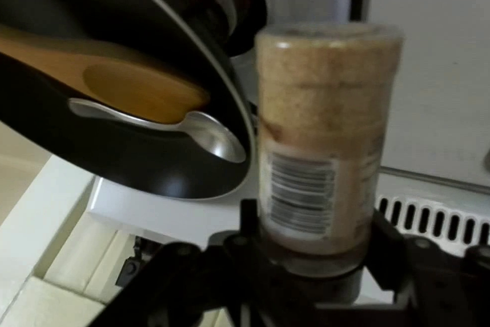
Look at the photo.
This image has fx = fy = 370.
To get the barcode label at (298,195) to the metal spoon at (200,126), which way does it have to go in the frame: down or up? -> Up.
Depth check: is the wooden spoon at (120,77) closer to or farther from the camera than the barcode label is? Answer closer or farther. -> Farther.
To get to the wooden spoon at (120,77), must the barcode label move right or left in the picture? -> Left.
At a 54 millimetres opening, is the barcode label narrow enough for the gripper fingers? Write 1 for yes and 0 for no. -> 1
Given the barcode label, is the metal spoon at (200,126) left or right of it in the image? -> Left.
